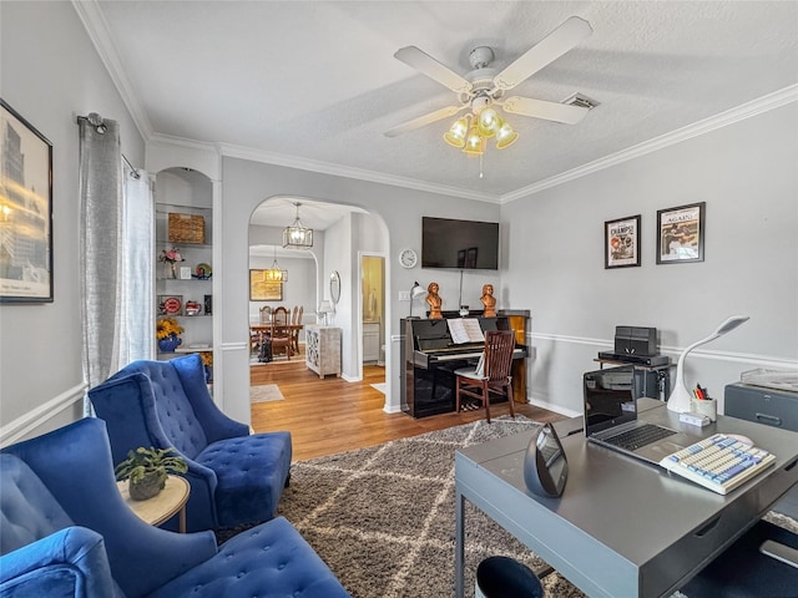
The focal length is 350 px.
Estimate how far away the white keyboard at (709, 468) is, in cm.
112.5
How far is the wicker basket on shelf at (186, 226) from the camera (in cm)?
318.8
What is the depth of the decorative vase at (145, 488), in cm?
135.8
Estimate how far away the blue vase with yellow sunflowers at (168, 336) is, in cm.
308.8
